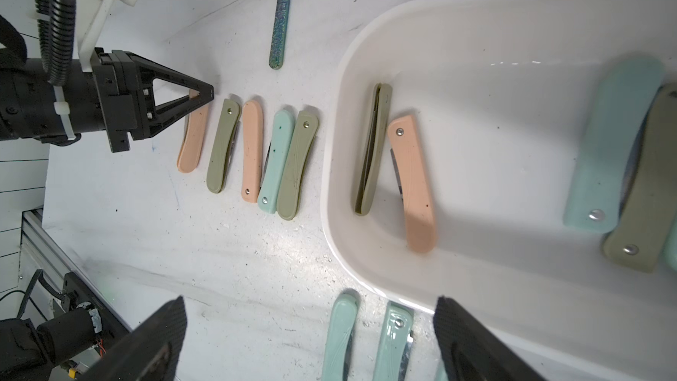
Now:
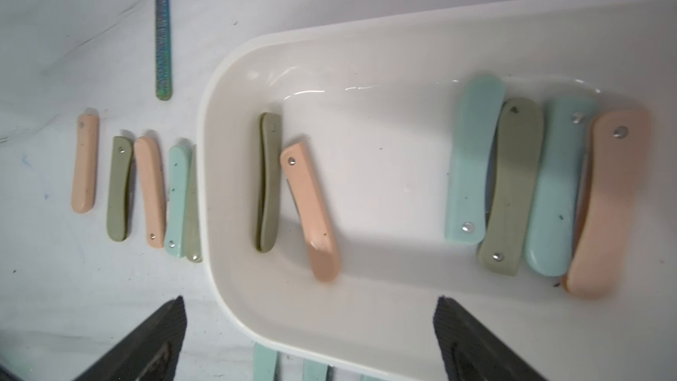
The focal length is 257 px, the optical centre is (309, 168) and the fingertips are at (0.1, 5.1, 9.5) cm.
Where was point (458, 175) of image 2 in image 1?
[591, 160]
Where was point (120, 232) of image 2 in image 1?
[218, 184]
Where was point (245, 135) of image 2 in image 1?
[361, 102]
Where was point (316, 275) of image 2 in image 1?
[410, 246]
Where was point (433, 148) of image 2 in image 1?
[559, 132]
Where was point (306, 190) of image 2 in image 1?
[411, 161]
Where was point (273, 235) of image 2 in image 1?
[370, 202]
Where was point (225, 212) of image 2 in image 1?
[339, 169]
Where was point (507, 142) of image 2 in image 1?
[660, 129]
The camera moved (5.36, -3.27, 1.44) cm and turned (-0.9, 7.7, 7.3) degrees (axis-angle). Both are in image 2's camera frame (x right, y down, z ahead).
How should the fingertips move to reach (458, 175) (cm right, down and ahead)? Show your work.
Same point in image 1: (591, 160)
Lens distortion: small
Without the rotation = (591, 160) rotated by (0.9, -7.7, -7.3) degrees = (522, 128)
Parallax in x = 522 - 458 = 64 px
Pixels from centre = 522 - 309 = 213 px
Depth = (focal length * move right - pixels from centre * move ahead) / parallax = (257 * 5.36 - 213 * 1.44) / 64 = (1377.52 - 306.72) / 64 = 1070.8 / 64 = 16.7 cm
Right of the camera = (x - centre x) * depth / focal length = (458 - 309) * 16.7 / 257 = 9.7 cm
Down from the camera = (y - centre y) * depth / focal length = (175 - 168) * 16.7 / 257 = 0.5 cm
Offset = (right, down, depth) - fingertips = (9.7, 0.5, 16.7) - (0.1, 5.1, 9.5) = (9.6, -4.6, 7.2) cm
Between the fingers? no
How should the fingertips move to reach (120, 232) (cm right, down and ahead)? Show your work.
Same point in image 1: (218, 184)
Lens distortion: small
Without the rotation = (218, 184) rotated by (0.9, -7.7, -7.3) degrees = (180, 195)
Parallax in x = 180 - 120 = 60 px
Pixels from centre = 180 - 309 = -129 px
Depth = (focal length * move right - pixels from centre * move ahead) / parallax = (257 * 5.36 - (-129) * 1.44) / 60 = (1377.52 - (-185.76)) / 60 = 1563.28 / 60 = 26.1 cm
Right of the camera ≈ -19.1 cm
Down from the camera ≈ 6.0 cm
Offset = (right, down, depth) - fingertips = (-19.1, 6.0, 26.1) - (0.1, 5.1, 9.5) = (-19.2, 0.9, 16.6) cm
Between the fingers? no
